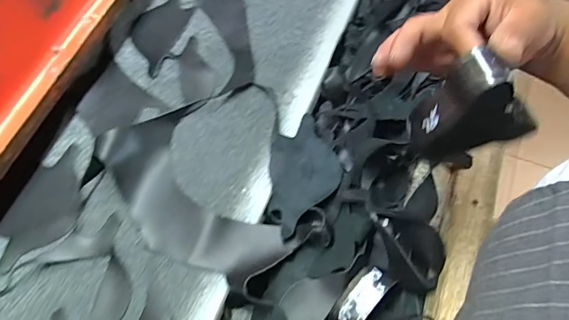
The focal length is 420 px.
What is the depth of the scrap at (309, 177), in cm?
48.9
